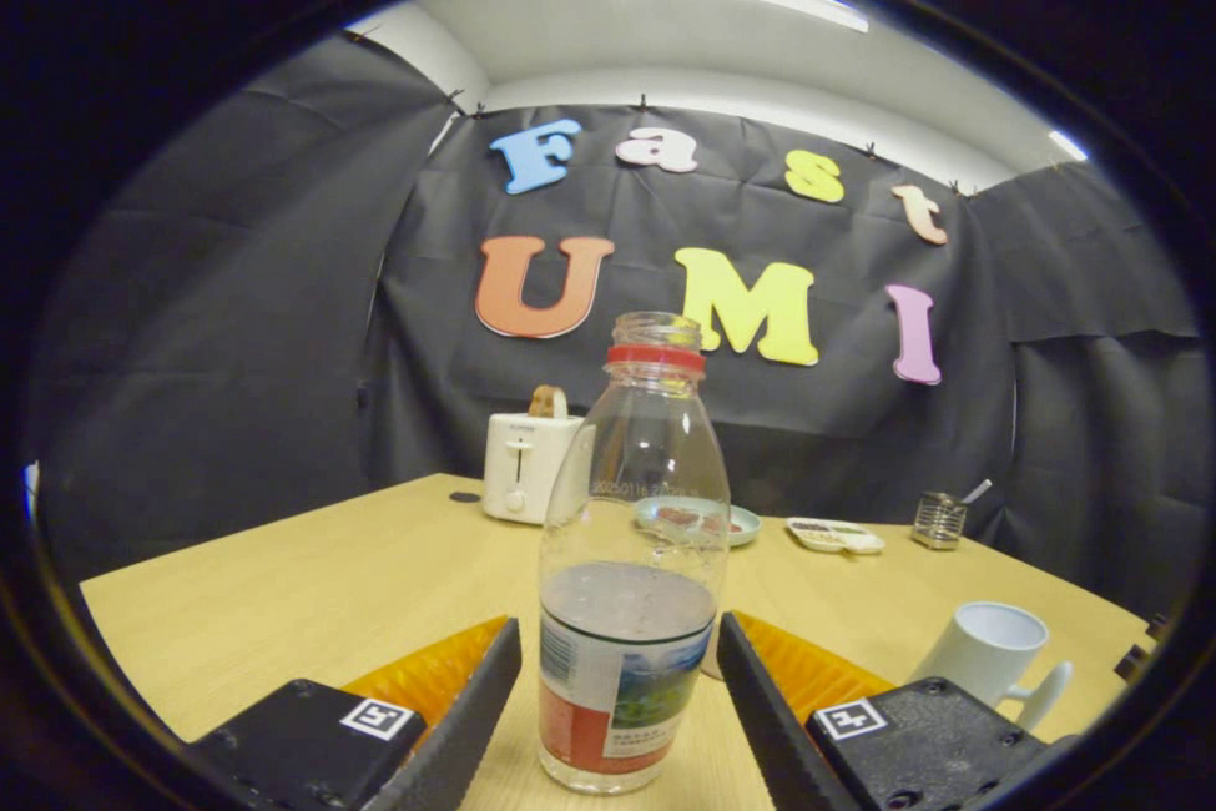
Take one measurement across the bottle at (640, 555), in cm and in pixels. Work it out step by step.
Actual span ≈ 5.8 cm
Edges: (542, 542), (725, 567)
Apparent span = √((725 − 542)² + (567 − 542)²) = 185 px
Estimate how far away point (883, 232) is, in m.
0.81
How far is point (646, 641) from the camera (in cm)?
10.9
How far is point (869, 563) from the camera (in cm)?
47.6
